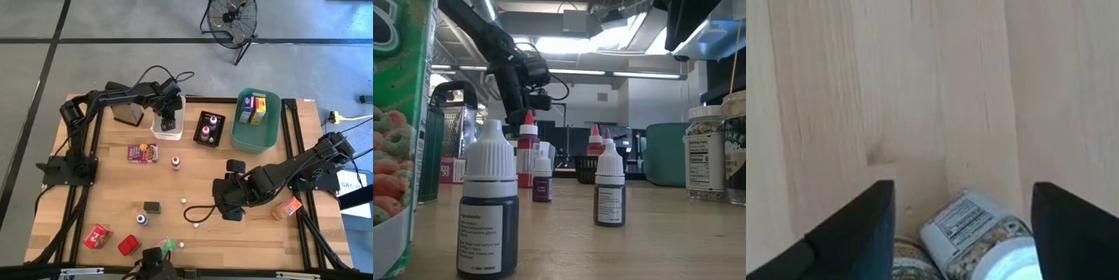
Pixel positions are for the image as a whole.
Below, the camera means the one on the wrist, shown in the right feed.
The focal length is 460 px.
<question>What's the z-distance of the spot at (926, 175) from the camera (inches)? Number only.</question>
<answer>11.0</answer>
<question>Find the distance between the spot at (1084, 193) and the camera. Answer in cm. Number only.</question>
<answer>30.1</answer>
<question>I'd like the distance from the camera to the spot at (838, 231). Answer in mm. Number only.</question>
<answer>78</answer>
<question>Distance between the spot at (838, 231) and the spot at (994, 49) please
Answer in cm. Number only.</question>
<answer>22.5</answer>
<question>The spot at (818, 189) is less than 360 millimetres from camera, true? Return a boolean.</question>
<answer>true</answer>
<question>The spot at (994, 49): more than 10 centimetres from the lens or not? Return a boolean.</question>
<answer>true</answer>
